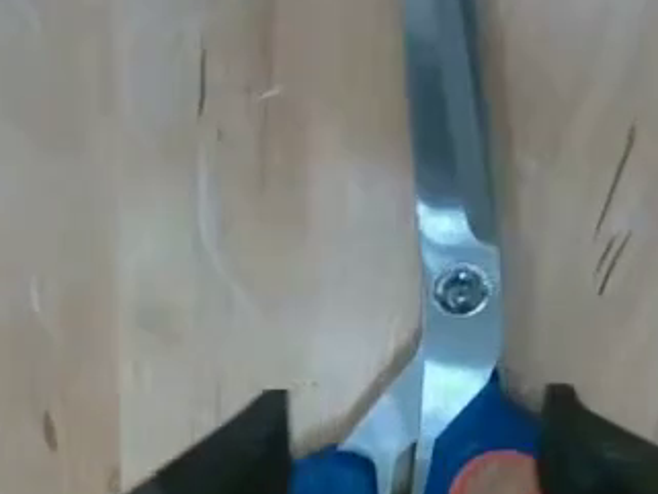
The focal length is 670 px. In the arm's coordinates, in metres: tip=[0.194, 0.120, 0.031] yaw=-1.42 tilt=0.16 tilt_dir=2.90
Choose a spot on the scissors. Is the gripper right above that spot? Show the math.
Scissors: pixel (439, 386)
Spot straight below the gripper: (415, 310)
Gap right in the image ≈ 0.006 m
Gap up in the image ≈ -0.019 m
Image right, in the arm's axes = (cos(yaw), sin(yaw)) = (cos(-1.42), sin(-1.42)) = (0.150, -0.989)
Image up, in the arm's axes = (-sin(yaw), cos(yaw)) = (0.989, 0.150)
Move = gap right × image right + gap up × image up = 0.006 × (0.150, -0.989) + (-0.019) × (0.989, 0.150) = (-0.018, -0.009) m
New position = tip + move = (0.194, 0.120) + (-0.018, -0.009) = (0.176, 0.111) m
Distance to move = √((-0.018)² + (-0.009)²) = 0.02012 m
Lined up (within 0.02 m)? 0.02012 ≥ 0.02, so no
